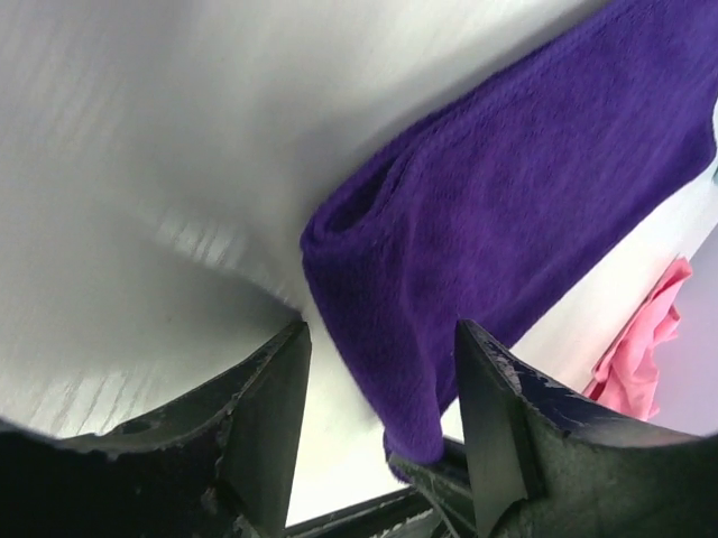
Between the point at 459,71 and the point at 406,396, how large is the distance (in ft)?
0.33

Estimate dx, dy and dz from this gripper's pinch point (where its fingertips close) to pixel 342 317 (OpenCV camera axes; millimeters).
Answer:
(-11, -6, -17)

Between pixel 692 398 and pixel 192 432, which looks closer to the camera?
pixel 192 432

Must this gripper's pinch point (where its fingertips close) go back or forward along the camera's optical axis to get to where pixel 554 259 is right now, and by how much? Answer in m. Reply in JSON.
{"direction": "forward", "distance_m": 0.079}

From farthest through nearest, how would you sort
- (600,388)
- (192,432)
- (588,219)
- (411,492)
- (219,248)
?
(600,388)
(411,492)
(588,219)
(219,248)
(192,432)

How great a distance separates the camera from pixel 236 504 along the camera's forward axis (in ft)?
0.25

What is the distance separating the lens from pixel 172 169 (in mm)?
97

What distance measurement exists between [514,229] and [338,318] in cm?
8.9

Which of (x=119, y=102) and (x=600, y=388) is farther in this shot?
(x=600, y=388)

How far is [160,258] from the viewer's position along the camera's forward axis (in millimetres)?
106

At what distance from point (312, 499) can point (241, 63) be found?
200 mm

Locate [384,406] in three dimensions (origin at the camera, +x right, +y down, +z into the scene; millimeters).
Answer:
(8, 45, 159)

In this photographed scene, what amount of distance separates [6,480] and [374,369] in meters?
0.12

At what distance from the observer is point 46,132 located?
0.08m

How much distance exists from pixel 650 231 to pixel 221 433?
1.399ft

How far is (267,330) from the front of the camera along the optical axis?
0.14 meters

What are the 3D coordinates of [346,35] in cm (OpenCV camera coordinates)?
(-0.3, -5.1, 10.5)

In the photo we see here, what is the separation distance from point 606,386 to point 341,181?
62.9cm

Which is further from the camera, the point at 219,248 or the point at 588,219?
the point at 588,219

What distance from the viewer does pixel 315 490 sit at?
226 mm

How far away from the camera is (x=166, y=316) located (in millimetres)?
115

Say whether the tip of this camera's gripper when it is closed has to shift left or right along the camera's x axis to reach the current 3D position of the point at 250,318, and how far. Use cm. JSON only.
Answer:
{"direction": "left", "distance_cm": 3.6}

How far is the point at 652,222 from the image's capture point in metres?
0.39

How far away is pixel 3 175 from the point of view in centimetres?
7.9

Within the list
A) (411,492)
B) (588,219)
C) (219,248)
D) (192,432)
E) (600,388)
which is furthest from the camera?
(600,388)

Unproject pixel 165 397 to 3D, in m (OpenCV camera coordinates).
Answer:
(-0.051, 0.034, 0.130)

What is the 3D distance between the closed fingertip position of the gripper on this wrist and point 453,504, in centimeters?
9.6
